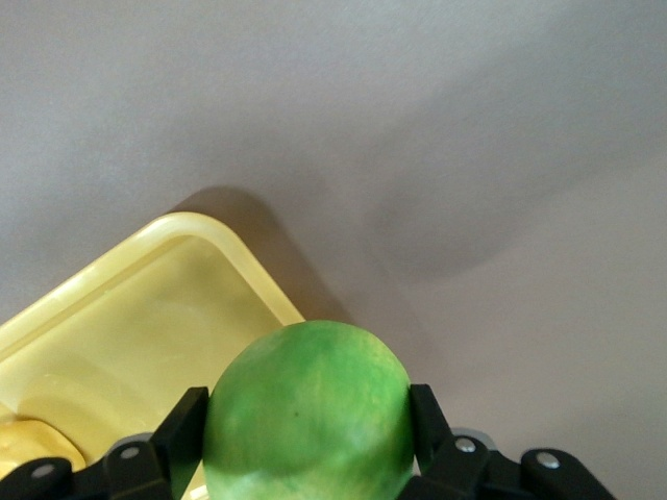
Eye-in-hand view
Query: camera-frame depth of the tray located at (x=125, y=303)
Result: 0.29 m
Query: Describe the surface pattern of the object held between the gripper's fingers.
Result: It has mottled green colouring with lighter yellowish patches and a small dark speck.
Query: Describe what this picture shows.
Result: A black gripper holds a round green object beside a yellow tray with a yellow item in it, on a plain grey surface.
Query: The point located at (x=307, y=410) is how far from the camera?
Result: 0.12 m
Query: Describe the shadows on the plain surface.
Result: Soft and blurry, darker beside the tray
